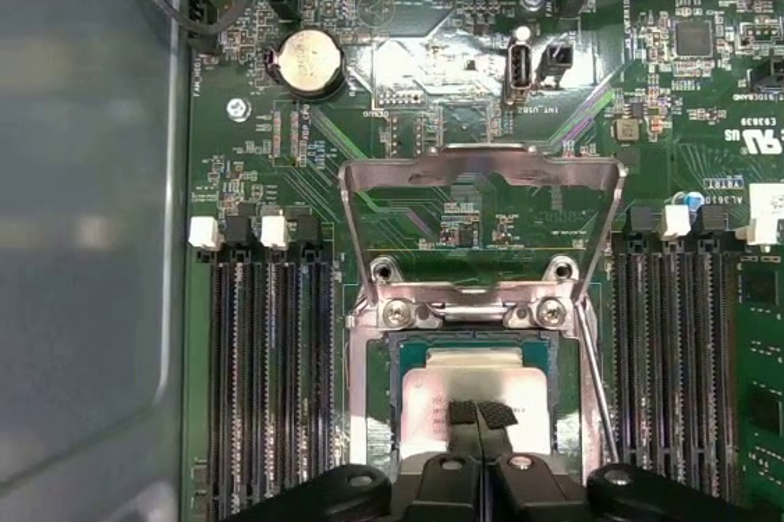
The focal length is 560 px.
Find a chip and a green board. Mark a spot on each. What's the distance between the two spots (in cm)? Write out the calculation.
Chip: pixel (691, 34), depth ≈ 17.7 cm
Green board: pixel (666, 91), depth ≈ 17.6 cm
Gap across the image ≈ 2.1 cm
Depth gap = 17.7 - 17.6 = 0.1 cm
Total distance = √(gap across the image² + depth gap²) = √(2.1² + 0.1²) = 2.1 cm
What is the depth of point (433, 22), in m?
0.179
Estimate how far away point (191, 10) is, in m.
0.170
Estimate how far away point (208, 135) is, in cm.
17.7
